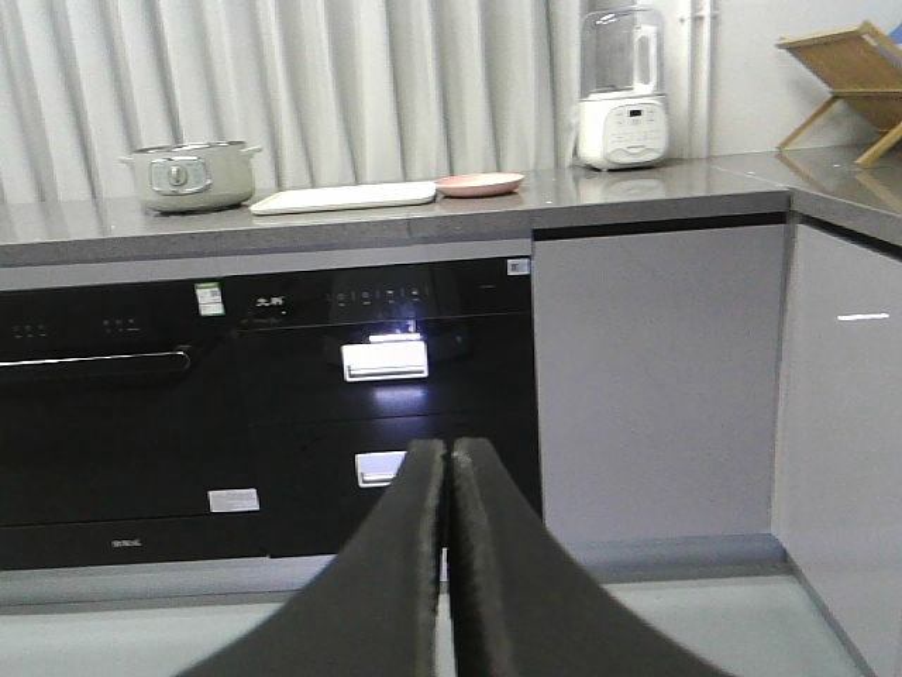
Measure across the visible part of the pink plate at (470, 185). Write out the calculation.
Real size ≈ 17.2 cm
Opposite edges: (437, 188), (520, 182)
Size in pixels = √((520 − 437)² + (188 − 182)²) = 83 px
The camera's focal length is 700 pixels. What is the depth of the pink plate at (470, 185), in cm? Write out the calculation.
Distance from the camera = focal length × real size ÷ size in pixels = 700 × 17.2 ÷ 83 = 145.1 cm
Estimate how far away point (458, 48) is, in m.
1.79
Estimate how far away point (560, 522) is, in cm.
148.2
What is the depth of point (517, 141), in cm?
186.0
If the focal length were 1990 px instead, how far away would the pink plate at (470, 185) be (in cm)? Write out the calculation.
Distance from the camera = focal length × real size ÷ size in pixels = 1990 × 17.2 ÷ 83 = 412.4 cm
